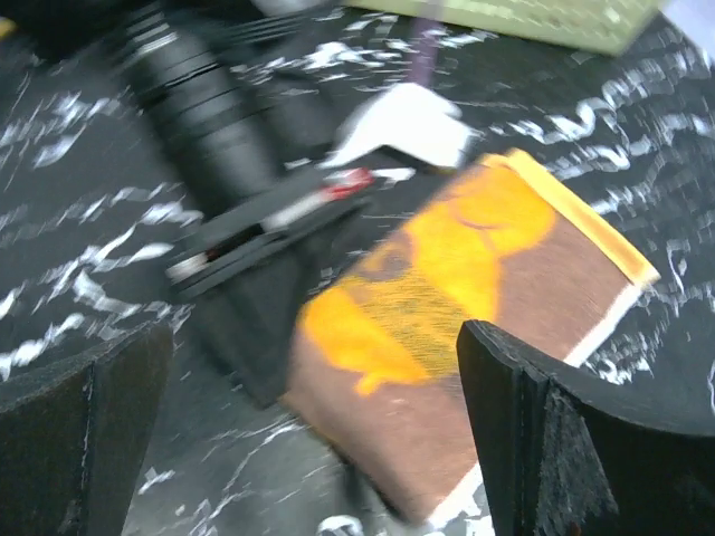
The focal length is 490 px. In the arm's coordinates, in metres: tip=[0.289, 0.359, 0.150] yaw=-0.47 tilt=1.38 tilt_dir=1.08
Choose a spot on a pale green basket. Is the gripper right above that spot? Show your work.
Pale green basket: pixel (589, 25)
Where the gripper would land: (293, 419)
Offset right in the image ≈ 0.238 m
Offset up in the image ≈ 0.324 m
Image right, in the arm's axes = (cos(yaw), sin(yaw)) = (cos(-0.47), sin(-0.47)) = (0.892, -0.453)
Image up, in the arm's axes = (-sin(yaw), cos(yaw)) = (0.453, 0.892)
Move = offset right × image right + offset up × image up = 0.238 × (0.892, -0.453) + 0.324 × (0.453, 0.892) = (0.359, 0.181) m
New position = tip + move = (0.289, 0.359) + (0.359, 0.181) = (0.648, 0.540) m
Distance to move = √(0.359² + 0.181²) = 0.402 m
Lined up (within 0.02 m)? 0.402 ≥ 0.02, so no
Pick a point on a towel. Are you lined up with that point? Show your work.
Towel: pixel (506, 256)
Where the gripper would land: (293, 419)
Offset right in the image ≈ 0.128 m
Offset up in the image ≈ 0.095 m
Image right, in the arm's axes = (cos(yaw), sin(yaw)) = (cos(-0.47), sin(-0.47)) = (0.892, -0.453)
Image up, in the arm's axes = (-sin(yaw), cos(yaw)) = (0.453, 0.892)
Move = offset right × image right + offset up × image up = 0.128 × (0.892, -0.453) + 0.095 × (0.453, 0.892) = (0.157, 0.027) m
New position = tip + move = (0.289, 0.359) + (0.157, 0.027) = (0.446, 0.386) m
Distance to move = √(0.157² + 0.027²) = 0.159 m
Lined up (within 0.02 m)? 0.159 ≥ 0.02, so no
